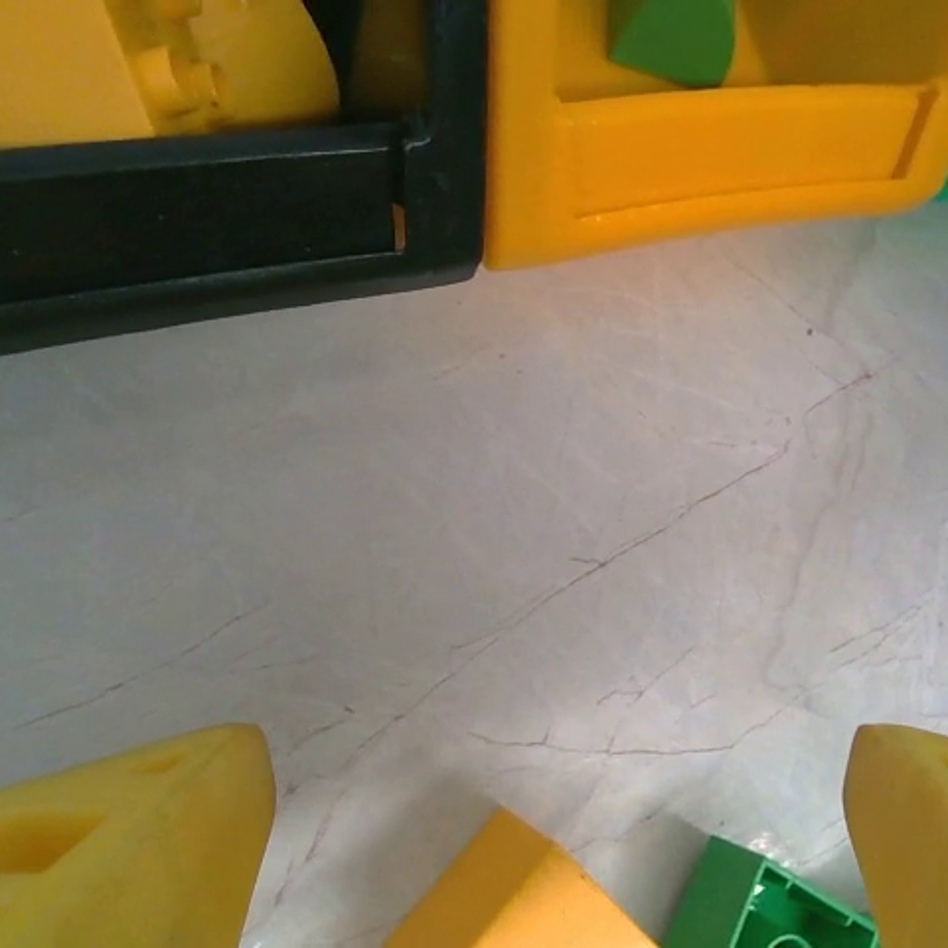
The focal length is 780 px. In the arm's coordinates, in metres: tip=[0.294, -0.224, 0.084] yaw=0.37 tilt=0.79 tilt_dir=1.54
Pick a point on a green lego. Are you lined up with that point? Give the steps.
Green lego: pixel (763, 913)
Where the gripper would land if lowered straight down: (435, 736)
Error right in the image ≈ 0.065 m
Error up in the image ≈ -0.035 m
Image right, in the arm's axes = (cos(yaw), sin(yaw)) = (cos(0.37), sin(0.37)) = (0.932, 0.362)
Image up, in the arm's axes = (-sin(yaw), cos(yaw)) = (-0.362, 0.932)
Move = error right * image right + error up * image up = 0.065 * (0.932, 0.362) + (-0.035) * (-0.362, 0.932) = (0.073, -0.009) m
Target = tip + move = (0.294, -0.224) + (0.073, -0.009) = (0.367, -0.233) m
Length of the move = sqrt(0.073^2 + (-0.009)^2) = 0.074 m
Lined up (within 0.02 m)? 0.074 >= 0.02, so no
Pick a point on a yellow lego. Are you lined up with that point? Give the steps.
Yellow lego: pixel (516, 889)
Where the gripper would land if lowered straight down: (435, 736)
Error right in the image ≈ 0.007 m
Error up in the image ≈ -0.022 m
Image right, in the arm's axes = (cos(yaw), sin(yaw)) = (cos(0.37), sin(0.37)) = (0.932, 0.362)
Image up, in the arm's axes = (-sin(yaw), cos(yaw)) = (-0.362, 0.932)
Move = error right * image right + error up * image up = 0.007 * (0.932, 0.362) + (-0.022) * (-0.362, 0.932) = (0.014, -0.018) m
Target = tip + move = (0.294, -0.224) + (0.014, -0.018) = (0.308, -0.242) m
Length of the move = sqrt(0.014^2 + (-0.018)^2) = 0.023 m
Lined up (within 0.02 m)? 0.023 >= 0.02, so no
